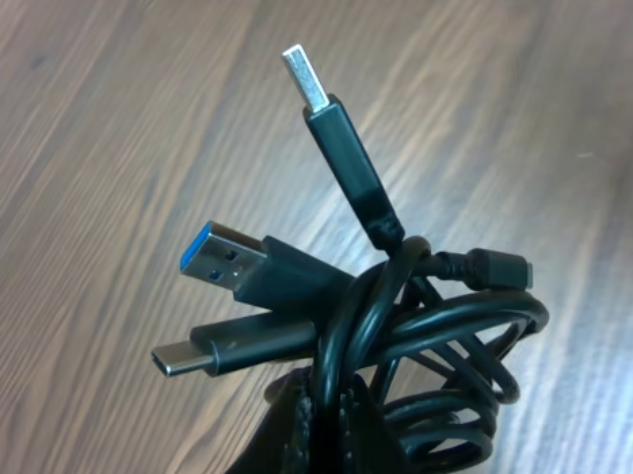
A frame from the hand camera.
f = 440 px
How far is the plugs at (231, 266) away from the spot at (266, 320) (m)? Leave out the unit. 0.016
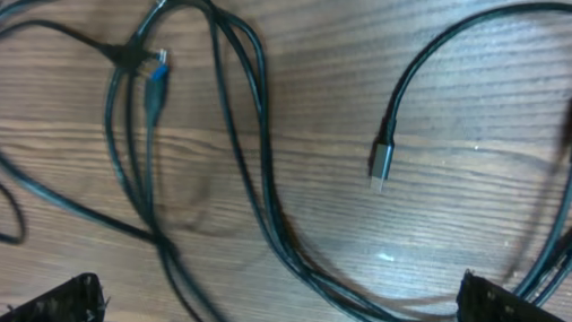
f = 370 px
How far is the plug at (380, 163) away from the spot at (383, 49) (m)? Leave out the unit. 0.066
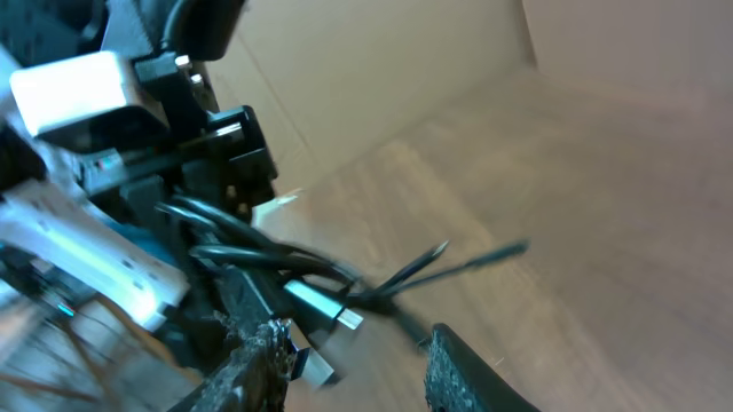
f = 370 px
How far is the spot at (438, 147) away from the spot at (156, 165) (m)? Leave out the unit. 0.694
